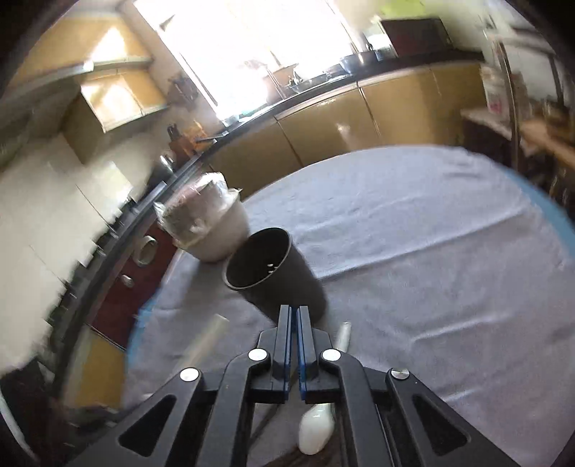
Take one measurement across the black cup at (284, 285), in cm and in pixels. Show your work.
Physical size ≈ 12.0 cm
Opposite edges: (243, 244), (318, 319)
Apparent size = √((318 - 243)² + (319 - 244)²) = 106 px
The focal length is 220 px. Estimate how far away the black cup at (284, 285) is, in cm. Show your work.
Depth = focal length × physical size / apparent size = 220 × 12.0 / 106 = 24.9 cm
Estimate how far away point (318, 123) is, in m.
0.891
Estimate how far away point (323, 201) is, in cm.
41.7
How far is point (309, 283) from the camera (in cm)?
22.7
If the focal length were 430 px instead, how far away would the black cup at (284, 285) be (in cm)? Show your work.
Depth = focal length × physical size / apparent size = 430 × 12.0 / 106 = 48.7 cm
